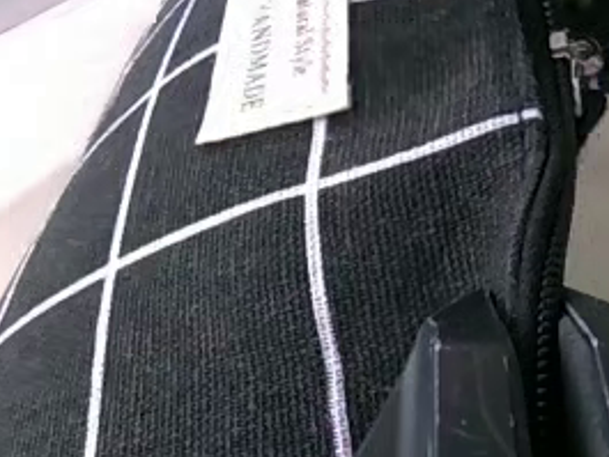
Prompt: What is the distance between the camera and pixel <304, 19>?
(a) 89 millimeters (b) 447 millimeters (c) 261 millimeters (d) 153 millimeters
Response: (d) 153 millimeters

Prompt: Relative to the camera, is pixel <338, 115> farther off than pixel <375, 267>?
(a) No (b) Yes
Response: (b) Yes

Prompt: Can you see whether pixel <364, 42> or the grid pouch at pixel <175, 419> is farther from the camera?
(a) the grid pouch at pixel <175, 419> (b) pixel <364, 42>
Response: (b) pixel <364, 42>

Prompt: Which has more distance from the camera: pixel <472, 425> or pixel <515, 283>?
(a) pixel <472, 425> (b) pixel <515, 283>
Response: (b) pixel <515, 283>

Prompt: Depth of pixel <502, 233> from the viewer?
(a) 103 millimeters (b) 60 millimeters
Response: (a) 103 millimeters

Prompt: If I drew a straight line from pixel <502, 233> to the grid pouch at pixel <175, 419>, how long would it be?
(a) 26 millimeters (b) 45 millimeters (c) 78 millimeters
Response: (b) 45 millimeters

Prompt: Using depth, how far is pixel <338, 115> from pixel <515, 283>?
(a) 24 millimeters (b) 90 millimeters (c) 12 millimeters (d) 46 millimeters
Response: (d) 46 millimeters

